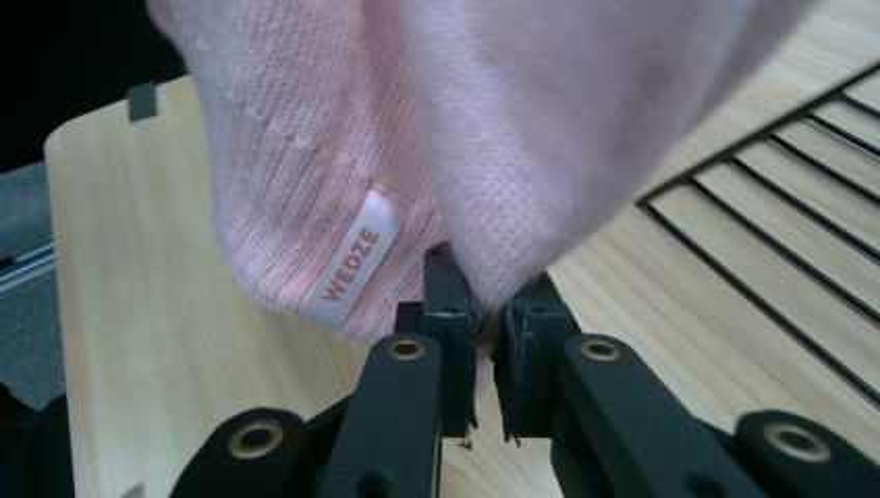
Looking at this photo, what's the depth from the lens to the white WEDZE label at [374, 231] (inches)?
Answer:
4.4 inches.
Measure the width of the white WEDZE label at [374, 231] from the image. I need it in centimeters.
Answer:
1.1 centimeters.
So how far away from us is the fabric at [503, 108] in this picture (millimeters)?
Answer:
80 millimeters.
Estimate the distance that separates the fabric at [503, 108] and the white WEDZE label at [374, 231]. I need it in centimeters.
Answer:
4.7 centimeters.
